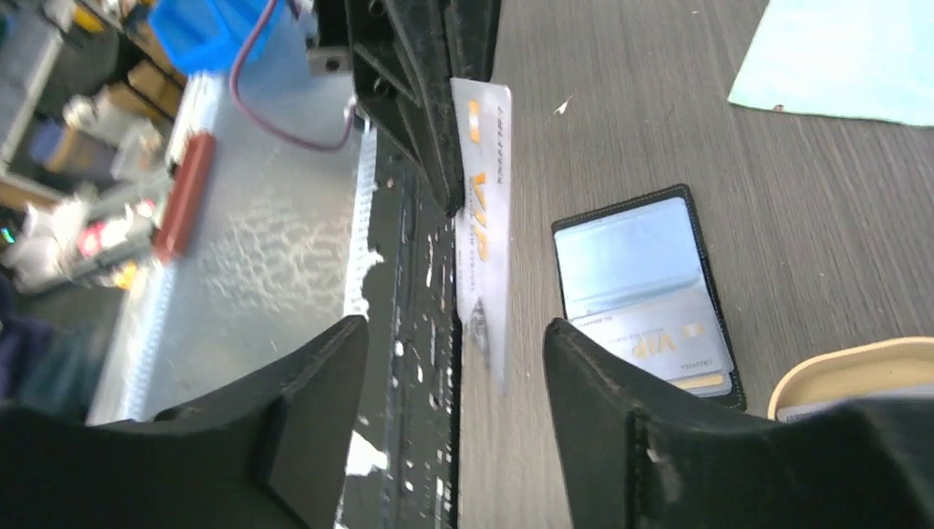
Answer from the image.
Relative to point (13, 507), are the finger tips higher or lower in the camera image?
higher

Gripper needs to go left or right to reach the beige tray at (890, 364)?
right

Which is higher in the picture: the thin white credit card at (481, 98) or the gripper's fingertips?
the thin white credit card at (481, 98)

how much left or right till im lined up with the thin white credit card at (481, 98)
right by 0.9cm

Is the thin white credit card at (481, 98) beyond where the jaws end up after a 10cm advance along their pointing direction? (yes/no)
no

